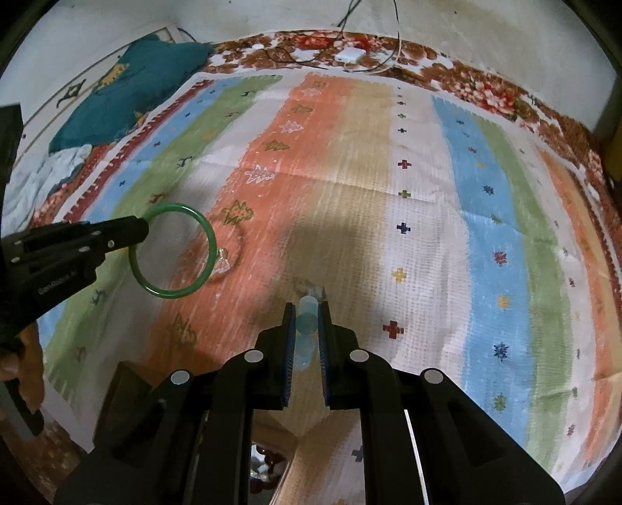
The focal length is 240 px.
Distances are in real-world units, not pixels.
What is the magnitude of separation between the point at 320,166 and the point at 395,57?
2.060ft

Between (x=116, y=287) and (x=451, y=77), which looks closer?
(x=116, y=287)

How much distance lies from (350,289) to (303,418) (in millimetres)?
127

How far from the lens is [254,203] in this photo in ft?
0.922

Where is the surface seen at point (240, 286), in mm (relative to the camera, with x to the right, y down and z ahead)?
(-69, 32, 229)

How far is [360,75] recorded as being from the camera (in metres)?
0.496

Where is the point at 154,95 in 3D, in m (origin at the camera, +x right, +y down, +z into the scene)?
(-0.449, -0.459, 0.462)

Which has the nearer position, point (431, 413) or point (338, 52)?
point (431, 413)

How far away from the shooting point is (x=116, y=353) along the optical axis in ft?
0.596

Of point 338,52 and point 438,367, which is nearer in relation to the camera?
point 438,367

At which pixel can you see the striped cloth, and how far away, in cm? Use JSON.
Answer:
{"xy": [427, 194], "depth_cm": 28.2}

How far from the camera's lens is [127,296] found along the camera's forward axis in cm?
21.7

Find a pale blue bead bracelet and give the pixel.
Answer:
[307,324]

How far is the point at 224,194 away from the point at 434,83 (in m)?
0.665

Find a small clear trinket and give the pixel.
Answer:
(222,261)

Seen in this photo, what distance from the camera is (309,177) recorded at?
0.302 m

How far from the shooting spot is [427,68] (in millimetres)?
515

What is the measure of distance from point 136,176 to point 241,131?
211mm

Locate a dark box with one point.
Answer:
[268,465]

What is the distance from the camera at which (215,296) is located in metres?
0.223

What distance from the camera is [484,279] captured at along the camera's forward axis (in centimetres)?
22.1
